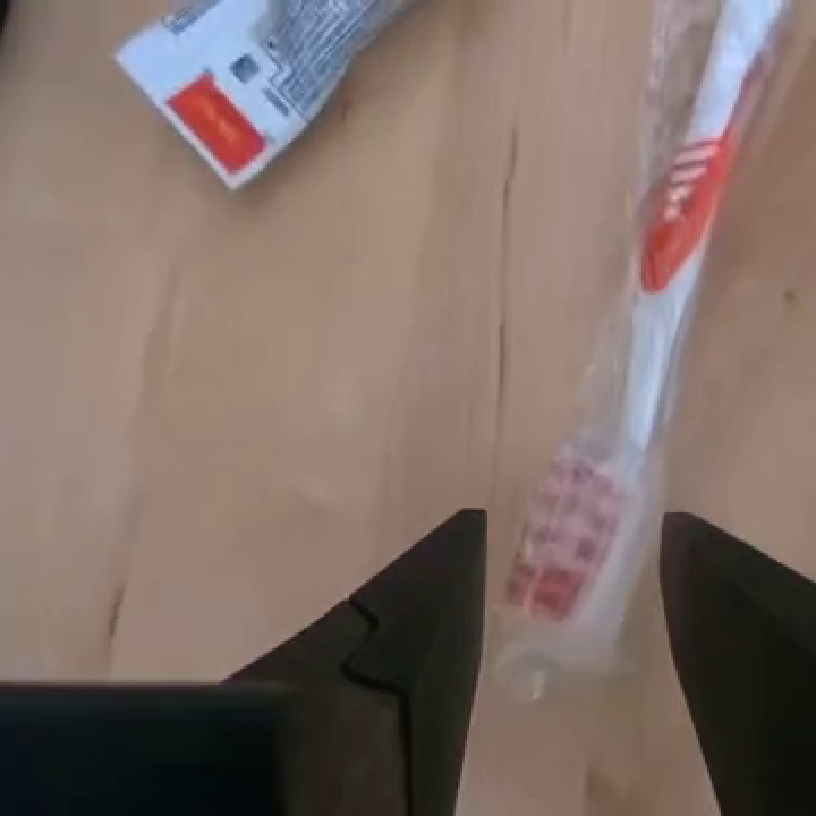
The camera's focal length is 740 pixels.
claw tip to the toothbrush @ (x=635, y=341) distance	2 inches
